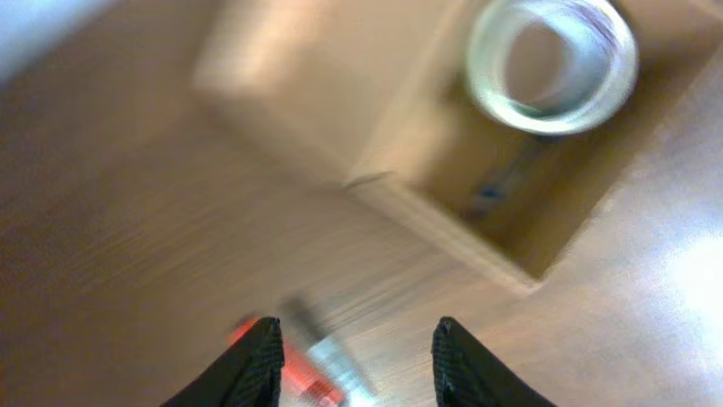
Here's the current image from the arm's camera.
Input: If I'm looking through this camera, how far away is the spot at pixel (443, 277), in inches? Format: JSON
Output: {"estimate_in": 12.5}
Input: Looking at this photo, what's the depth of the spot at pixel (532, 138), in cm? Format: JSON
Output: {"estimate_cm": 28.2}
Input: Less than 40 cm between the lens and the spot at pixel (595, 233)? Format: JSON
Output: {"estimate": true}
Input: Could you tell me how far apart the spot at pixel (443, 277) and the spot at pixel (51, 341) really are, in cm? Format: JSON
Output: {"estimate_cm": 42.5}
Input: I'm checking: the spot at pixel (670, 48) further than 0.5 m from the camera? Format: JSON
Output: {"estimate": false}
